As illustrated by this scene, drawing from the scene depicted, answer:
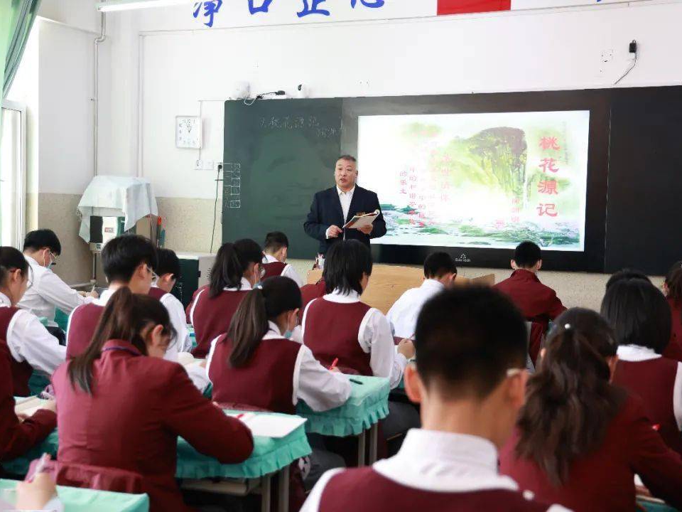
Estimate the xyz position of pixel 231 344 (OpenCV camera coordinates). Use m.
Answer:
(-0.37, 0.30, 2.45)

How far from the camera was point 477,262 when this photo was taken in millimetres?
5935

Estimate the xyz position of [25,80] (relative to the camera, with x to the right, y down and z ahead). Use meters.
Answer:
(-2.85, -1.58, 6.43)

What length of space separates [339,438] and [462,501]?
6.93 feet

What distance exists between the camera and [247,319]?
7.91ft

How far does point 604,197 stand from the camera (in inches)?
217

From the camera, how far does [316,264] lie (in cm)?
558

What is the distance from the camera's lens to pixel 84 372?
179 cm

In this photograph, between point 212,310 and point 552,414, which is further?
point 212,310

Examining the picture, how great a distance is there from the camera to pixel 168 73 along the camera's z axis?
6.96 metres

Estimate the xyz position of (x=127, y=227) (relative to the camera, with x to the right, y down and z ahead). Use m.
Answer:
(-1.99, -0.26, 6.64)

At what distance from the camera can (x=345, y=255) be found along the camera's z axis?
3219 mm

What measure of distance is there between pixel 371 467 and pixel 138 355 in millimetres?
1044

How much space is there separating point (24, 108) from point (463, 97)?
3.90 m

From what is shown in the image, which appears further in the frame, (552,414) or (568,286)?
(568,286)

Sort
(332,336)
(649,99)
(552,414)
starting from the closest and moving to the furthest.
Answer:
(552,414), (332,336), (649,99)

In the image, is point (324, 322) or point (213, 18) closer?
point (324, 322)

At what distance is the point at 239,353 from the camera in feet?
7.85

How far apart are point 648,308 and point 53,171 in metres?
5.81

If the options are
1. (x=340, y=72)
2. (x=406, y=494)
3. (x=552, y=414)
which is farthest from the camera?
(x=340, y=72)

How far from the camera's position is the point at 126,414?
175cm

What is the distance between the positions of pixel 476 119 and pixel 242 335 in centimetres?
396

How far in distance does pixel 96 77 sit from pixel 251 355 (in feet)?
17.8
